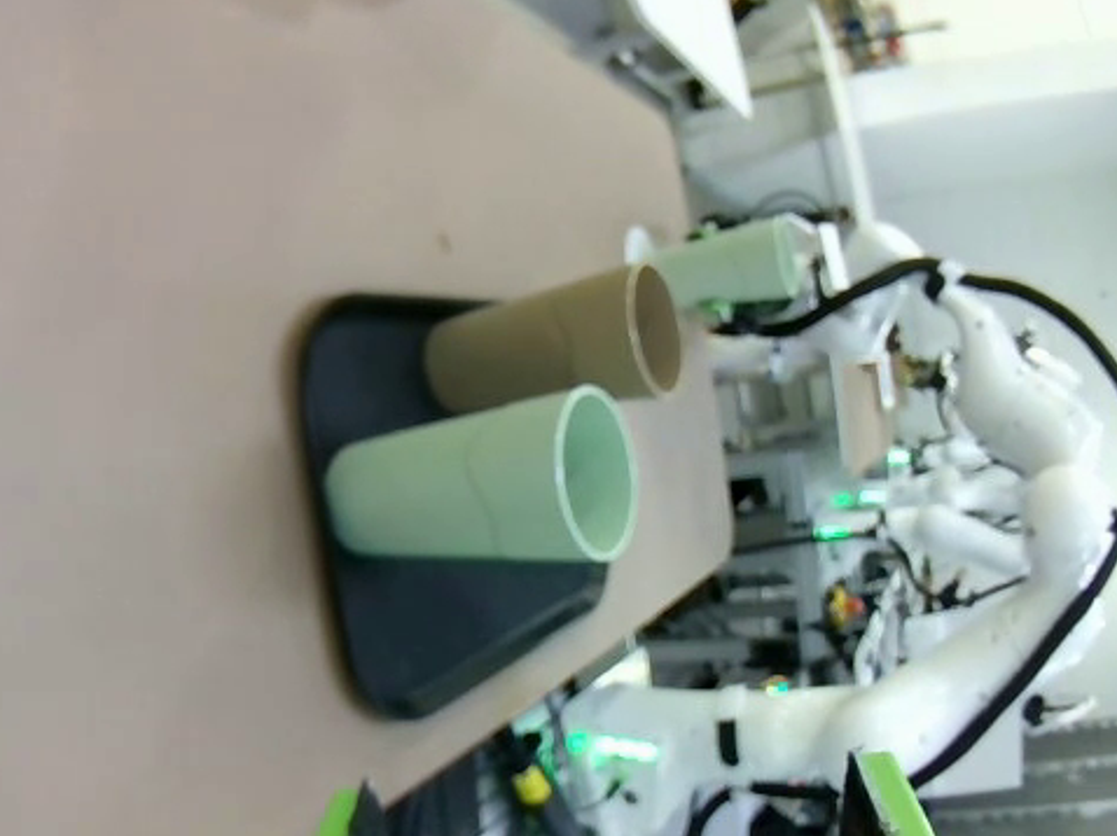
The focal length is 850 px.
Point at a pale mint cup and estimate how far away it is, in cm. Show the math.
Position in the image: (748, 262)
Edge pixels: (724, 232), (737, 301)
Apparent span = sqrt((737 - 724)^2 + (301 - 232)^2) = 70 px
Actual span: about 7.2 cm
Depth = focal length * actual span / apparent span = 850 * 7.2 / 70 = 87.4 cm
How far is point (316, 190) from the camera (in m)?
0.49
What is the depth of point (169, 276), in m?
0.39
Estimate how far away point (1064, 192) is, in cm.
378.8
